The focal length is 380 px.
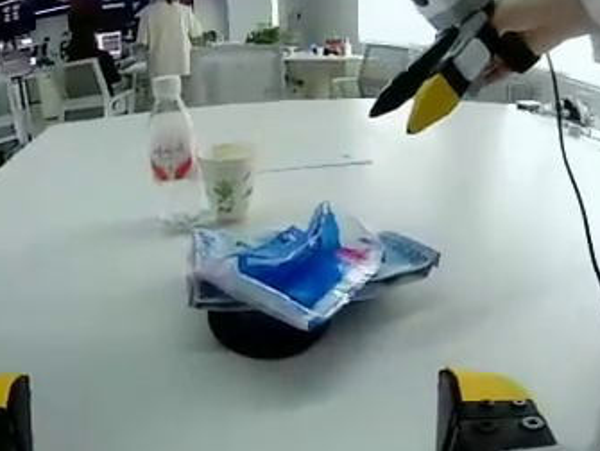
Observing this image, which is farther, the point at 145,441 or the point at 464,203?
the point at 464,203

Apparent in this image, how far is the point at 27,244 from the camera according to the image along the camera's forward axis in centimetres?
37.6

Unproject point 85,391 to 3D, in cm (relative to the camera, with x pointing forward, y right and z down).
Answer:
(21.8, -14.7, 12.1)

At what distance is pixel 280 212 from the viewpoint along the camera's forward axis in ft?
1.571

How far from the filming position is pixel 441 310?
1.046 ft

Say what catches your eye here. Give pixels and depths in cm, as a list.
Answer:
- white table (97, 323): 28.1 cm

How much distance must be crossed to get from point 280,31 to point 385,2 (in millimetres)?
1323

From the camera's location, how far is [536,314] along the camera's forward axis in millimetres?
308

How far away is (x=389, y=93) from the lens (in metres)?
0.339

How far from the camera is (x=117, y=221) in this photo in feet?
1.447

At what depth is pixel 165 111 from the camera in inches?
14.51

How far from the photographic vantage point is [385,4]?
3.734 metres

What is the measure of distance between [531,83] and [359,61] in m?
1.702

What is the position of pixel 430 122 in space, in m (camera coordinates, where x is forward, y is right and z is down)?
(0.275, 0.104, -0.078)

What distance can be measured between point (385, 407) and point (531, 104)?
5.533 feet

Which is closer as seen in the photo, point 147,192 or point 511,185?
point 147,192

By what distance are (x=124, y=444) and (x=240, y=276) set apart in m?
0.134

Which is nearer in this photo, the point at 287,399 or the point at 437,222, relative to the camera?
the point at 287,399
